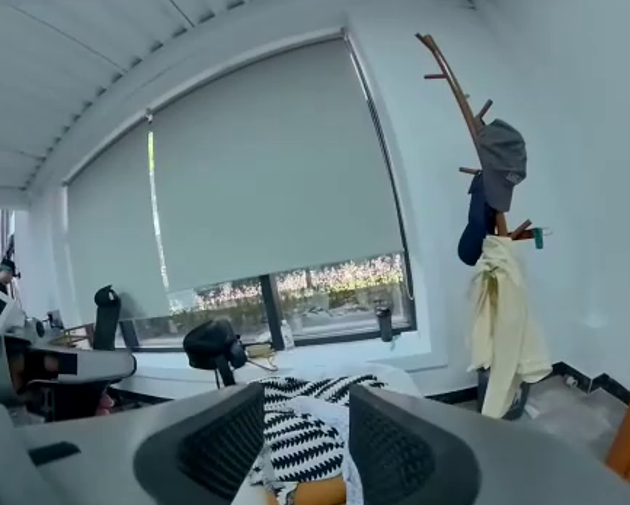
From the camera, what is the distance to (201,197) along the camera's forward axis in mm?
1447

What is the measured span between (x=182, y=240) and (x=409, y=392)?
1665mm

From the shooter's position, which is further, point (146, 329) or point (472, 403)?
point (146, 329)

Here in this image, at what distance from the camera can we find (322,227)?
51.46 inches

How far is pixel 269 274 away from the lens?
1.413m

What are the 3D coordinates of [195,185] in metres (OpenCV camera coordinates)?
(-0.850, -0.502, 1.460)

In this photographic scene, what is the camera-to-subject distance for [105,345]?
3.989 ft

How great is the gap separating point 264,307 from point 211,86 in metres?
1.783

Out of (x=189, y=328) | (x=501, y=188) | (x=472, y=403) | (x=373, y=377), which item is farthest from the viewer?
(x=189, y=328)

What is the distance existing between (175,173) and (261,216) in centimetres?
83.3

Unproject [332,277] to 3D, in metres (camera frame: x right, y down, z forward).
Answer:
(0.116, 0.162, 1.445)

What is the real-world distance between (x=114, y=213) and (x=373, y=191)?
2227 mm

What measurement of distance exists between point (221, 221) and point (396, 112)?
122.4 cm

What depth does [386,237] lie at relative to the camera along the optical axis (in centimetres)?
125.3

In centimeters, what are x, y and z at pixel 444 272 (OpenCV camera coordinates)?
(63.7, 8.7, 100.0)

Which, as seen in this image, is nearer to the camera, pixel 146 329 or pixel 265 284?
pixel 265 284

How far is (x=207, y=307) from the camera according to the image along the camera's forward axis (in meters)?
1.576

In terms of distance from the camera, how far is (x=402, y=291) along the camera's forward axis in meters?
1.356

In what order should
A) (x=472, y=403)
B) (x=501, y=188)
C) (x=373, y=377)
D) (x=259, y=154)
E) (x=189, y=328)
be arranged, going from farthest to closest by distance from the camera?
1. (x=189, y=328)
2. (x=259, y=154)
3. (x=472, y=403)
4. (x=373, y=377)
5. (x=501, y=188)

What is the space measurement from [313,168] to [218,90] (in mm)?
1045

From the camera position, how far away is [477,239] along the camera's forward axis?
0.585 metres

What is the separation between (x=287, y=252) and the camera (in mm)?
1334

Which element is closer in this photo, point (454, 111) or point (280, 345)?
point (454, 111)
